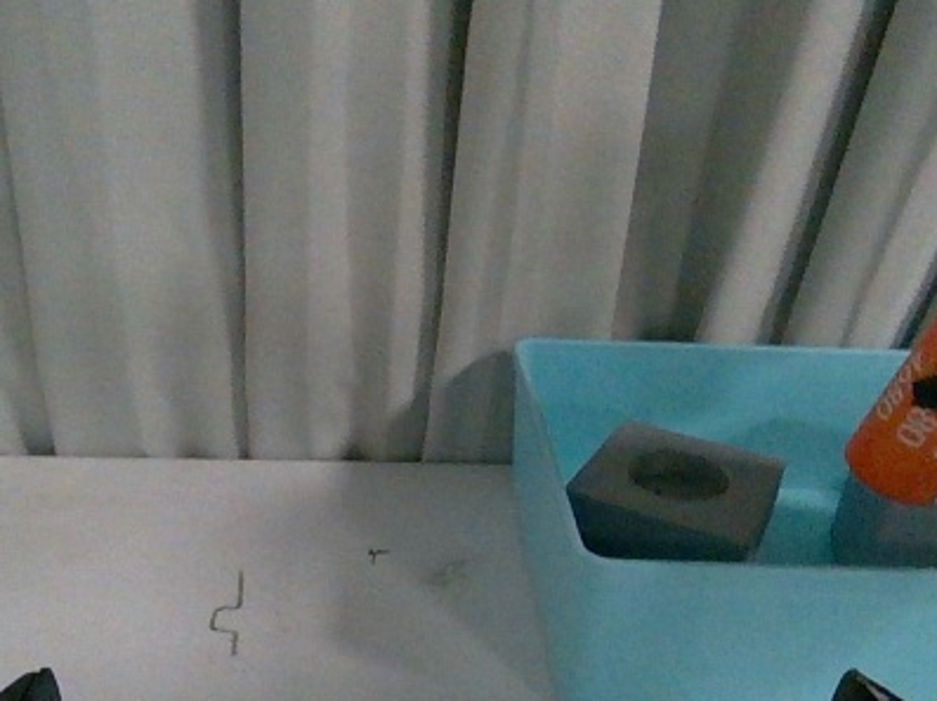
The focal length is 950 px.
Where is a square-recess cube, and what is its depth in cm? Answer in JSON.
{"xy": [662, 494], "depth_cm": 48.4}
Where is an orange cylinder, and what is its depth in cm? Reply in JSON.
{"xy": [909, 447], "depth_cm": 42.0}
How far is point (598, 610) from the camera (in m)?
0.403
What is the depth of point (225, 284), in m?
0.581
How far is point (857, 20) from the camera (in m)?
0.508
